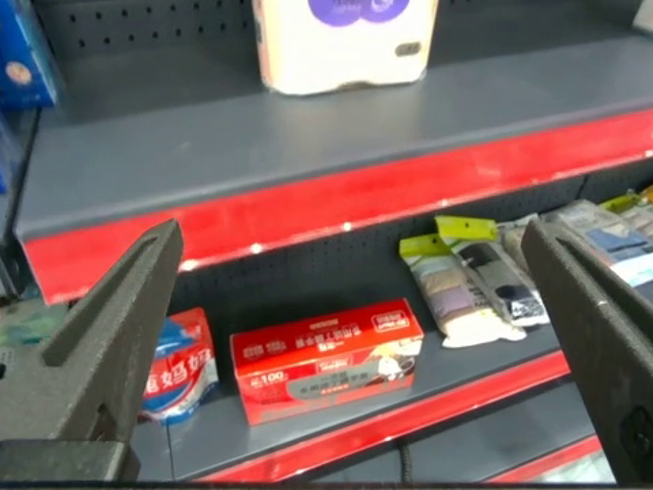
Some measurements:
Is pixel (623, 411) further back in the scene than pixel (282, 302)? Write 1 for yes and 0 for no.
0
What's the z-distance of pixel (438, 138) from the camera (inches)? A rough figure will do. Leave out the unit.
13
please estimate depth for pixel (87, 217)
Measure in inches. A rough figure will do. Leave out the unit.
10
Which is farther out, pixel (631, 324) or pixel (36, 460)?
pixel (631, 324)
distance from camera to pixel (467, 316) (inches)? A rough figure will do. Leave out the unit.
27
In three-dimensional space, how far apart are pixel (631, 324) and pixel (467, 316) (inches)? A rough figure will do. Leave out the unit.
24
